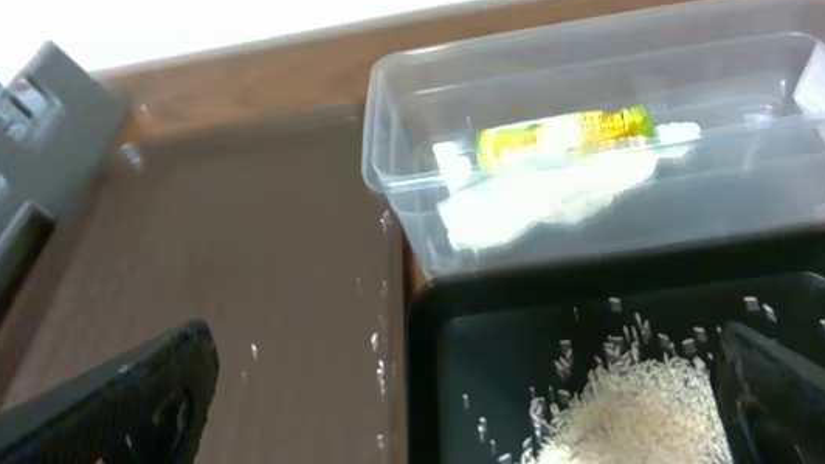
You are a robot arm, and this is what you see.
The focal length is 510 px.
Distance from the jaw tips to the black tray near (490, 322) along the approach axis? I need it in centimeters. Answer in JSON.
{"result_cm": 18.6}
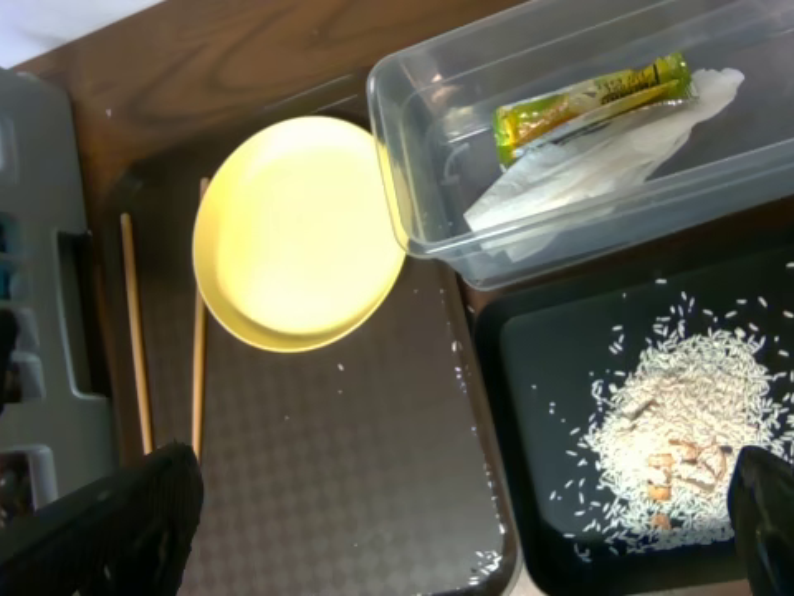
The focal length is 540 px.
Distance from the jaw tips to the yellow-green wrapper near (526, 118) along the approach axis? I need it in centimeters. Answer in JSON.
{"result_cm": 32.2}
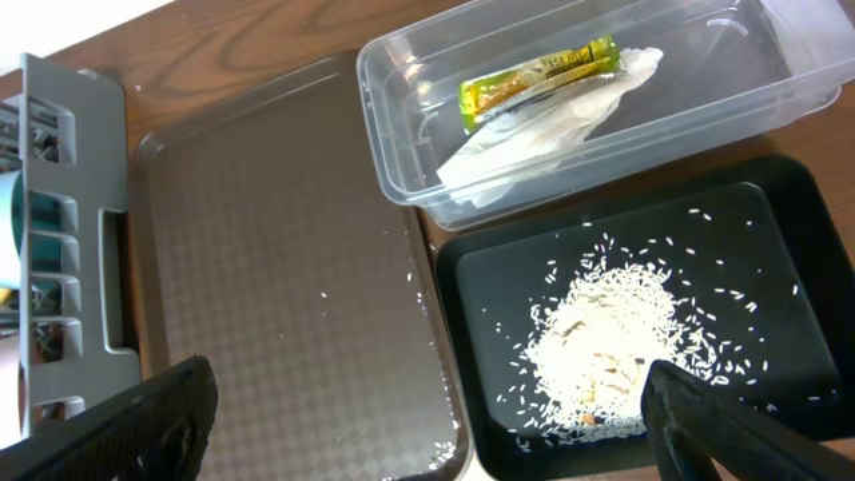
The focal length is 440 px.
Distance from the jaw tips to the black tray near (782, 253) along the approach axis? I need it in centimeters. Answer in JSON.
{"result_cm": 21.7}
